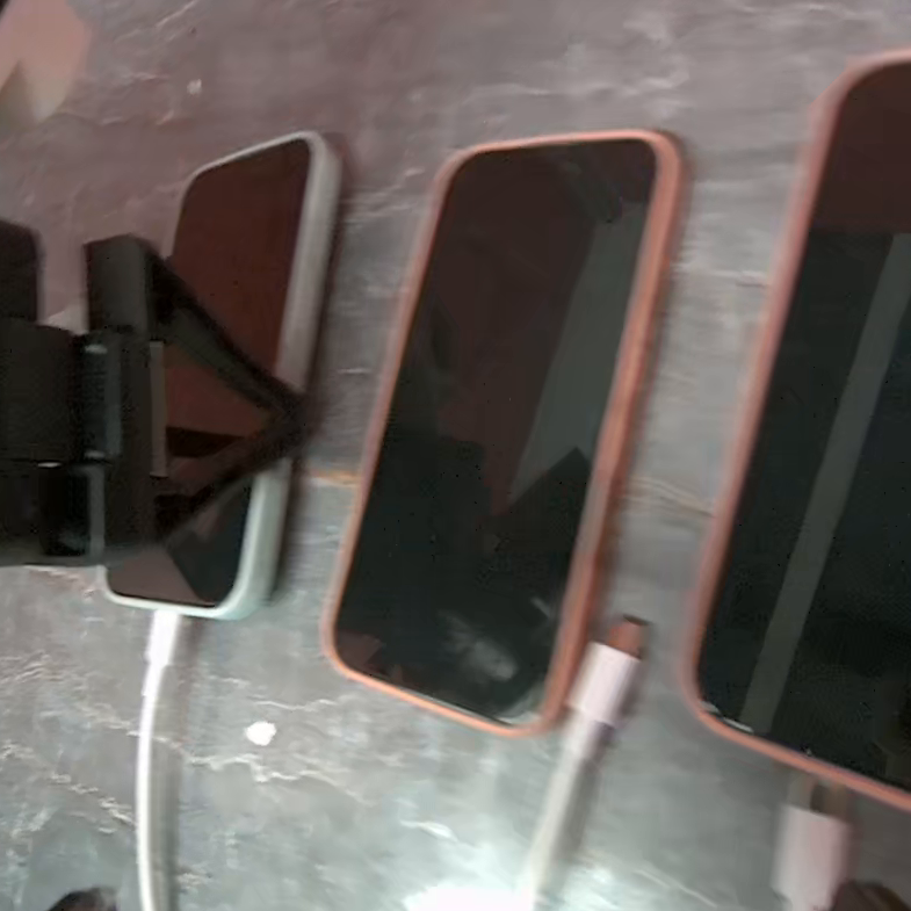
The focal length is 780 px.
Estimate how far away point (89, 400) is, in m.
0.173
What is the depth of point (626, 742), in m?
0.184
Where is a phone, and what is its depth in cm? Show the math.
Location: (525, 324)
Edges: (438, 711), (567, 136)
Size in pixels = √((567 - 438)² + (711 - 136)²) = 589 px
Actual size ≈ 15.3 cm
Distance = focal length · actual size / size in pixels = 780 · 15.3 / 589 = 20.3 cm
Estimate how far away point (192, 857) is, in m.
0.236
